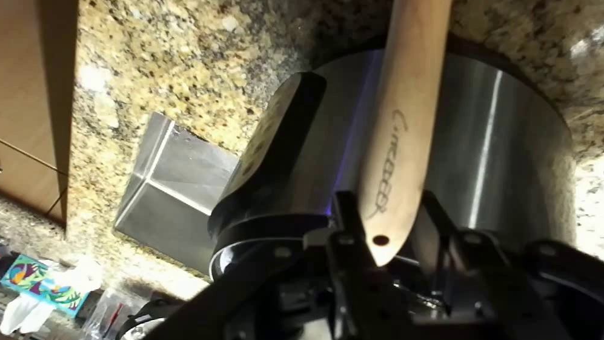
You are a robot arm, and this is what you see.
Q1. Would you say the point at x=47, y=21 is behind the point at x=596, y=167, depth-wise, from the camera's view?
A1. yes

Q2. Let me know the depth of the wooden spatula near x=409, y=106.
A2. The distance between the camera and the wooden spatula near x=409, y=106 comes out to 0.150m.

Q3. Which one is more in the foreground, the point at x=26, y=222 or the point at x=504, y=333?
A3. In the comparison between the point at x=26, y=222 and the point at x=504, y=333, the closer to the camera is the point at x=504, y=333.

Q4. Measure the point at x=47, y=21 to the wooden spatula near x=409, y=106, straight line.
A4. The distance of the point at x=47, y=21 from the wooden spatula near x=409, y=106 is about 1.481m.

Q5. what is distance of the point at x=504, y=190 to the camera
A5. From the lens, the point at x=504, y=190 is about 0.245m away.

Q6. Relative to the camera, is the point at x=435, y=201 farther off than the point at x=34, y=187?
A6. no

Q7. what's the real distance the point at x=34, y=187 to the point at x=26, y=222
A7. The point at x=34, y=187 and the point at x=26, y=222 are 0.088m apart.

Q8. Give me the direct distance from the point at x=435, y=201 to the point at x=504, y=333.
A8. The distance of the point at x=435, y=201 from the point at x=504, y=333 is about 0.074m.

